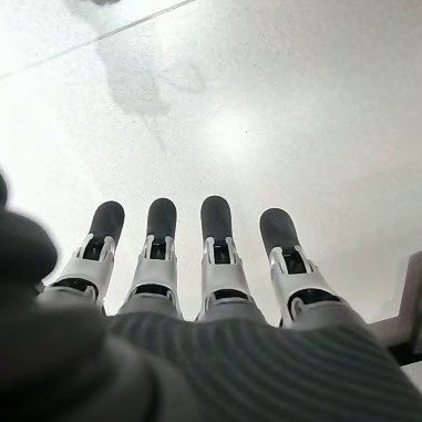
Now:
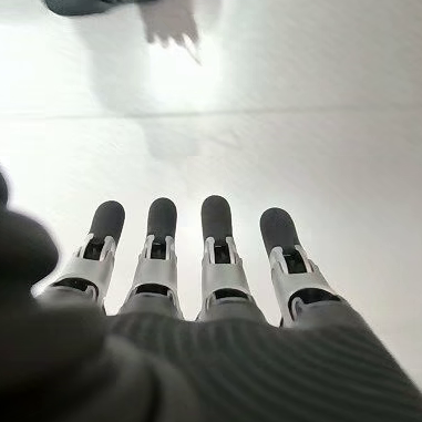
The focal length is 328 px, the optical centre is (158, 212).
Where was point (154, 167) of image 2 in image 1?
[188, 66]
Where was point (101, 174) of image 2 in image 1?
[137, 91]
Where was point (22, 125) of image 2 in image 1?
[46, 65]
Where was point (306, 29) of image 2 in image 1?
out of view
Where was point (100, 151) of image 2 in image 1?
[130, 66]
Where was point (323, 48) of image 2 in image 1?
out of view
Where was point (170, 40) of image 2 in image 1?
out of view
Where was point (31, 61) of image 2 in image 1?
out of view
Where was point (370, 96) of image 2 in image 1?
out of view
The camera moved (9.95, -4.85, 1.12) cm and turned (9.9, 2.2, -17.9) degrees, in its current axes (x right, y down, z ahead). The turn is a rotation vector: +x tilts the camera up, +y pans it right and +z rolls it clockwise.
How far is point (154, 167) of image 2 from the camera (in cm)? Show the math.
In image 1: (188, 66)
Lens distortion: small
Without the rotation = (188, 66) rotated by (-9.9, -2.2, 17.9) degrees = (207, 142)
Parallax in x = 207 - 154 = 53 px
Pixels from centre = 207 - 158 = 49 px
Depth = (focal length × move right - pixels from centre × move ahead) / parallax = (328 × 9.95 - 49 × 1.12) / 53 = (3263.6 - 54.88) / 53 = 3208.72 / 53 = 60.5 cm
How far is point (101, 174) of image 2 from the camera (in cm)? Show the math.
In image 1: (137, 91)
Lens distortion: small
Without the rotation = (137, 91) rotated by (-9.9, -2.2, 17.9) degrees = (154, 149)
Parallax in x = 154 - 101 = 53 px
Pixels from centre = 154 - 158 = -4 px
Depth = (focal length × move right - pixels from centre × move ahead) / parallax = (328 × 9.95 - (-4) × 1.12) / 53 = (3263.6 - (-4.48)) / 53 = 3268.08 / 53 = 61.7 cm
